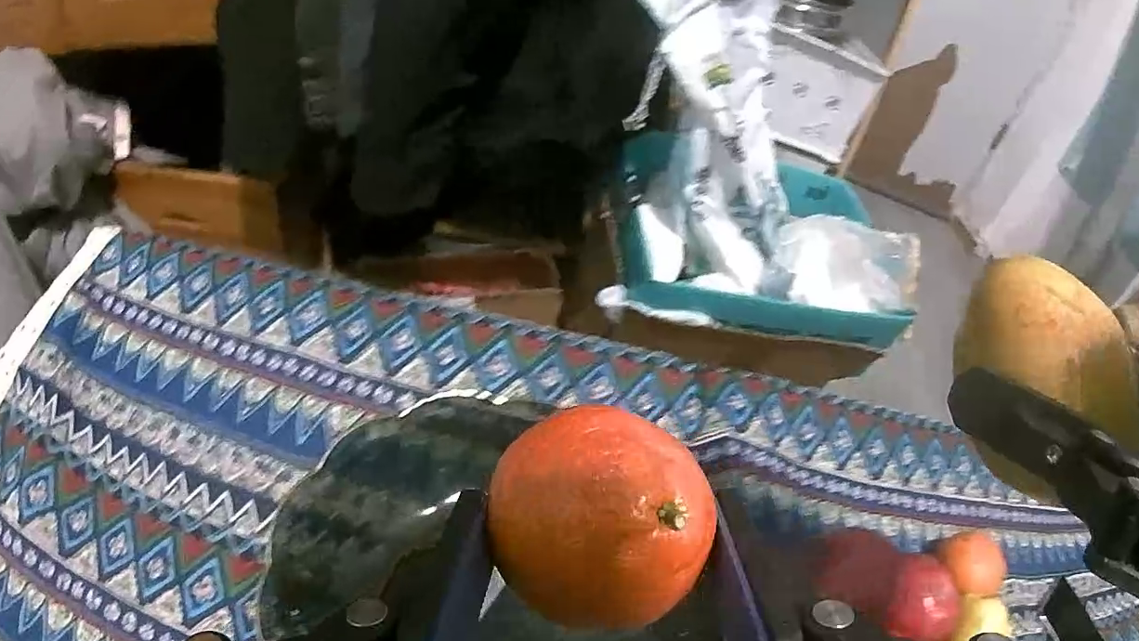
Question: Say the patterned blue cloth at (111, 415) is blown leftward. Does it drift toward the middle or the edge of the image?
Answer: the edge

Question: If a curtain were drawn across the photo starting from the right edge, would the patterned blue cloth at (111, 415) be hidden before the centre is?
Answer: no

